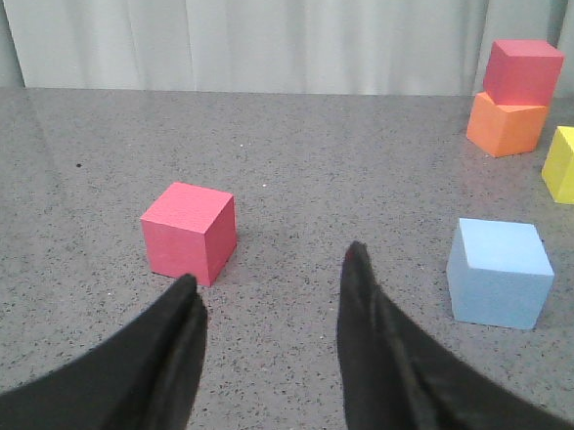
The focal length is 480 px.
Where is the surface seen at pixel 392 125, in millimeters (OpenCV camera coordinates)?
(148, -126, 674)

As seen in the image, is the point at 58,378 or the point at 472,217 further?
the point at 472,217

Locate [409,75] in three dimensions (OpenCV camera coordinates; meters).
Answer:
(0.190, -0.216, 0.744)

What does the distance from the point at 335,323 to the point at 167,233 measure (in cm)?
15.6

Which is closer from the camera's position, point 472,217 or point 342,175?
point 472,217

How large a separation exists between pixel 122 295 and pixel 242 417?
15.8 cm

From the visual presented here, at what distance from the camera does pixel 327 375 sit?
1.147 ft

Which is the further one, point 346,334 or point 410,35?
point 410,35

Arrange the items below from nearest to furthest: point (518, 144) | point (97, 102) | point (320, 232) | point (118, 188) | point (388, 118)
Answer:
point (320, 232) < point (118, 188) < point (518, 144) < point (388, 118) < point (97, 102)

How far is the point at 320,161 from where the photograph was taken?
1.952ft

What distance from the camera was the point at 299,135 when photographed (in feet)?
2.143

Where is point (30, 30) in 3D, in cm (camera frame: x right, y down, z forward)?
(-40.6, -29.2, 75.2)

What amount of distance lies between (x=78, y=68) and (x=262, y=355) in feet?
2.073

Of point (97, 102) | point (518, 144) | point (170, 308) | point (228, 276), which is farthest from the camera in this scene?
point (97, 102)

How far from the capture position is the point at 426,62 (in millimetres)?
730

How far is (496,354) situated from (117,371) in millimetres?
350

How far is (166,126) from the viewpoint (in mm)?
680

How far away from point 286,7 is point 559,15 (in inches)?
15.19

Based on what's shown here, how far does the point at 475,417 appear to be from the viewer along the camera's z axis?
6.7 cm

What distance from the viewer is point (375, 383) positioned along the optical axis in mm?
96

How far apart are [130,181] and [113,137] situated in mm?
126

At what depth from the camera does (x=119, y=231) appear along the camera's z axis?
48.7 cm

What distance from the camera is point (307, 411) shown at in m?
0.327
